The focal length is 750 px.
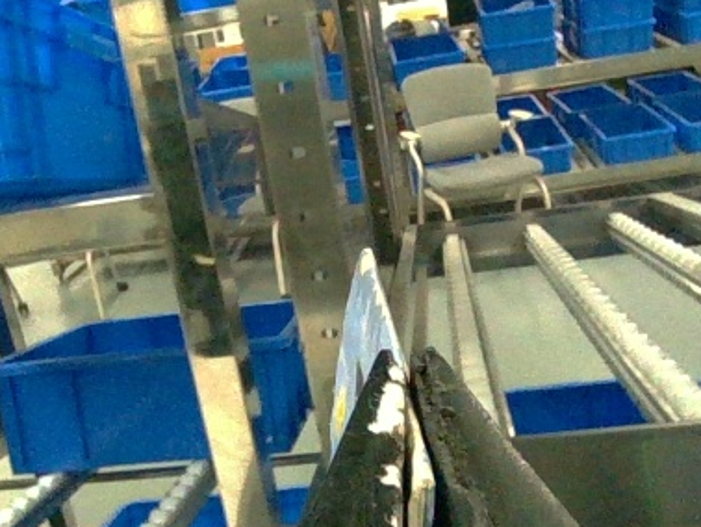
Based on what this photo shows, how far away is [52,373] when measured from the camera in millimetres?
1113

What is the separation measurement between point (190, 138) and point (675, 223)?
36.50 inches

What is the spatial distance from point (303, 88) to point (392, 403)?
477 mm

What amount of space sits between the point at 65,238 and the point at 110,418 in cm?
63.7

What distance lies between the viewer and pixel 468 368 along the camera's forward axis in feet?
2.278

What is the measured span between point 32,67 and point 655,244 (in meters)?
0.840

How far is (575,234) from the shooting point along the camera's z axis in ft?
4.304

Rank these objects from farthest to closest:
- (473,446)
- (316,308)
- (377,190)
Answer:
(377,190), (316,308), (473,446)

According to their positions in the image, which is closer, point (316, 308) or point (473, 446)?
point (473, 446)

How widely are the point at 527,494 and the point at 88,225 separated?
1.716 ft

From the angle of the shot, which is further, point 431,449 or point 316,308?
point 316,308

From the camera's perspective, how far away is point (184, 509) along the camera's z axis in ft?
3.196

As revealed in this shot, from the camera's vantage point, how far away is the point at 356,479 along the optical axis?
0.240ft

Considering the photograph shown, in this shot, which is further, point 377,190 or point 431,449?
point 377,190

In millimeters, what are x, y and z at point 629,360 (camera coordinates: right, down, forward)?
(250, 86, 680)

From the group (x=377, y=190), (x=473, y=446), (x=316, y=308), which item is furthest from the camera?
(x=377, y=190)

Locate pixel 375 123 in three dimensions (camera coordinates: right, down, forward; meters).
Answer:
(0.039, -0.212, 1.114)

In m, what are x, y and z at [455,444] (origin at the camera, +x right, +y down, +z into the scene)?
(0.011, 0.019, 0.079)

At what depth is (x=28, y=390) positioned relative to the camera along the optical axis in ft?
3.683

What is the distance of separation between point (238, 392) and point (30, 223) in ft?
0.665

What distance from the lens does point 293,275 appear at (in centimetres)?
58.7

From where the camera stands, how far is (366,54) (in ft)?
3.547

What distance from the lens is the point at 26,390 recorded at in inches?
44.21
